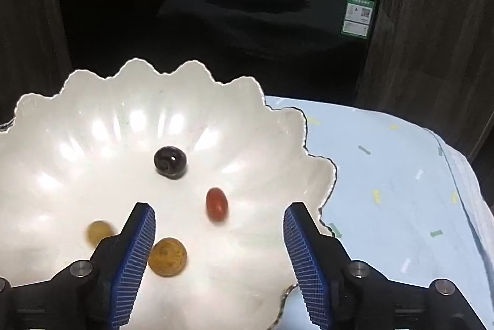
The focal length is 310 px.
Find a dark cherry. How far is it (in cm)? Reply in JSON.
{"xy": [169, 162], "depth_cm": 26.3}
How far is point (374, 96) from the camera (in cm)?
50.2
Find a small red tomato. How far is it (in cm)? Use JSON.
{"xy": [217, 204], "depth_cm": 24.0}
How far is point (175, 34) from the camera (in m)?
0.530
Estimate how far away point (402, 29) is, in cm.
41.5
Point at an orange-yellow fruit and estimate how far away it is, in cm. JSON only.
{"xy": [167, 257], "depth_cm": 19.1}
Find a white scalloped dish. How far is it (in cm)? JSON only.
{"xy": [53, 181], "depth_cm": 25.5}
